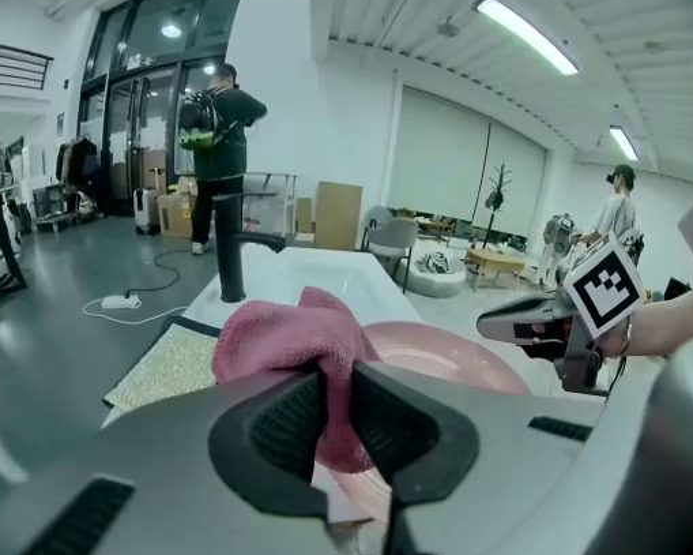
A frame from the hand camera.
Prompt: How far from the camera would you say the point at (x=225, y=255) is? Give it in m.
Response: roughly 0.29 meters

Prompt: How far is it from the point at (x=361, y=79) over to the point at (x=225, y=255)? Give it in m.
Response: roughly 3.17 meters

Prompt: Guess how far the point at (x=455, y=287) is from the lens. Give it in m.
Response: roughly 2.29 meters

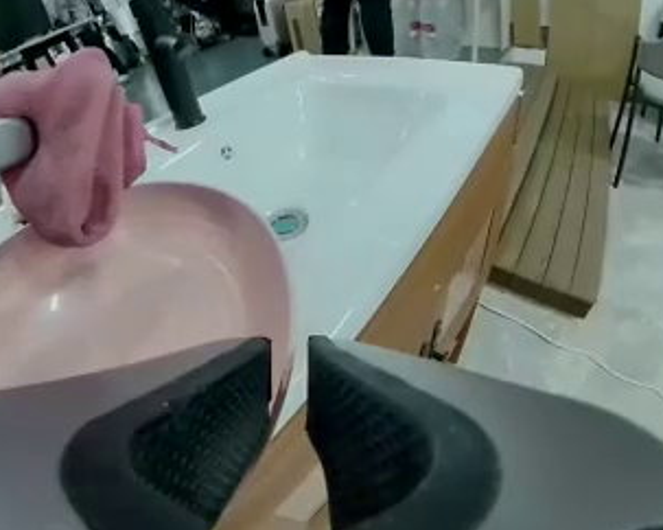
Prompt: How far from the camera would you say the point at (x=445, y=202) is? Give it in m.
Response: roughly 0.24 meters

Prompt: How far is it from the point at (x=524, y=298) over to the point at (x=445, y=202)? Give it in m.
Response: roughly 0.98 meters

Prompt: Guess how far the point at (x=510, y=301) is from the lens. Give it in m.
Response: roughly 1.04 meters

